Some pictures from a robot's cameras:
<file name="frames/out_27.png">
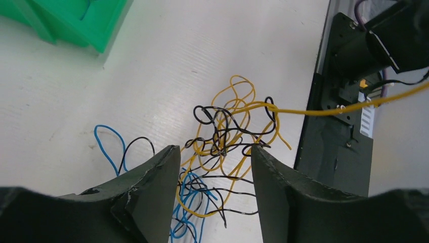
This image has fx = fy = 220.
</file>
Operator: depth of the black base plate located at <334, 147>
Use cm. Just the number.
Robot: 32.1
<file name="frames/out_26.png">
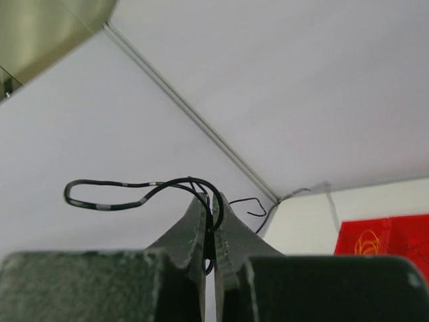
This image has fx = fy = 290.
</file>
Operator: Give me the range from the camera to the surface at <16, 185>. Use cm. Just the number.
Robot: 75.9
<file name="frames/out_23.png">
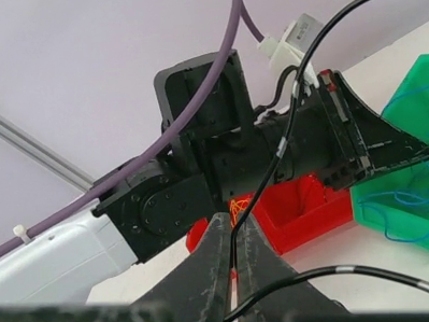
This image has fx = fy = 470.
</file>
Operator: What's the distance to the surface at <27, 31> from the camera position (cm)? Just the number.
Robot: 84.0
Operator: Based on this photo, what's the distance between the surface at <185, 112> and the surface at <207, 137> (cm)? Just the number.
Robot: 3.3
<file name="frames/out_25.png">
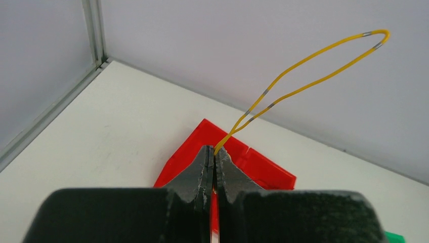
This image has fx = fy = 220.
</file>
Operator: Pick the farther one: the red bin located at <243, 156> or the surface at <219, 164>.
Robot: red bin located at <243, 156>
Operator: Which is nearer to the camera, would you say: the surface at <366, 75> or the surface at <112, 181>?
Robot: surface at <112, 181>
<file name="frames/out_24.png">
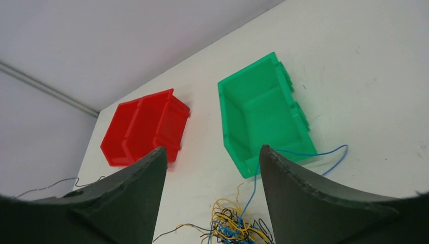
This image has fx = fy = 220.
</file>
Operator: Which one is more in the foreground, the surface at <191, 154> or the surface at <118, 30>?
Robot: surface at <191, 154>
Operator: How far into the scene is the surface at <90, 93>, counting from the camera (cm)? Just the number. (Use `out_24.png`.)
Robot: 86.9
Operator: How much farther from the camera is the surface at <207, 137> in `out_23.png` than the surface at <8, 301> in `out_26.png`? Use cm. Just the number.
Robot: 33.9
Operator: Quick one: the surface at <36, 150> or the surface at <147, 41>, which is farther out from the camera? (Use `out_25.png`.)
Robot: surface at <147, 41>
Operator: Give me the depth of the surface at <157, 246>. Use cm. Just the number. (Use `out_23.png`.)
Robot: 36.1
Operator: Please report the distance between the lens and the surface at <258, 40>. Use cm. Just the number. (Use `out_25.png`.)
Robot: 51.2
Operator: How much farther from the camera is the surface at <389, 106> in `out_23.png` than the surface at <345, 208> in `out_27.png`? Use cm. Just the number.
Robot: 41.2
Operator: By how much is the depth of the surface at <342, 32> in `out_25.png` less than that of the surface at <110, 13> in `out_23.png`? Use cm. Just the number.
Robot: 31.7
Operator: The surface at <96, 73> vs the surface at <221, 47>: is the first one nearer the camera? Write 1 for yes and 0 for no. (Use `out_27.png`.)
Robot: 1
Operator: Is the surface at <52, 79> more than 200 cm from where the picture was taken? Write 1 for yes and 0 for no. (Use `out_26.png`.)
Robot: 0
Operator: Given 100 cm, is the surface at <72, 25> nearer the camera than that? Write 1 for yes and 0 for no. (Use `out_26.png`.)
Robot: 0
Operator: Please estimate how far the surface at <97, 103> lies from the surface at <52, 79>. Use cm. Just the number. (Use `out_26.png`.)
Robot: 14.2
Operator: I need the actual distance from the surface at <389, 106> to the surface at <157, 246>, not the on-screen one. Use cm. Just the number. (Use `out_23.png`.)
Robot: 26.6
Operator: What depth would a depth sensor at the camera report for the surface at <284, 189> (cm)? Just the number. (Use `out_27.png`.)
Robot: 7.6
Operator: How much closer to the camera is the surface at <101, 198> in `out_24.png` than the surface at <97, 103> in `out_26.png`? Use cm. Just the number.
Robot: 85.3
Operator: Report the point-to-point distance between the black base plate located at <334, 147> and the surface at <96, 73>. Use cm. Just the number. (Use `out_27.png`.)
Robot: 32.6
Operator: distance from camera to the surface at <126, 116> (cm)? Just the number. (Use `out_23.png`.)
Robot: 93.9
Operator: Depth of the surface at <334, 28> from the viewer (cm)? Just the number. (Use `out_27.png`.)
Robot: 36.9
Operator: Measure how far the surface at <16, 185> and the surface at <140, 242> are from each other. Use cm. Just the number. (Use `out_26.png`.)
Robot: 38.0
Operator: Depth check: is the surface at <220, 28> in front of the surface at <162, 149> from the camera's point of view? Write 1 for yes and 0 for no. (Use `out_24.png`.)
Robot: 0
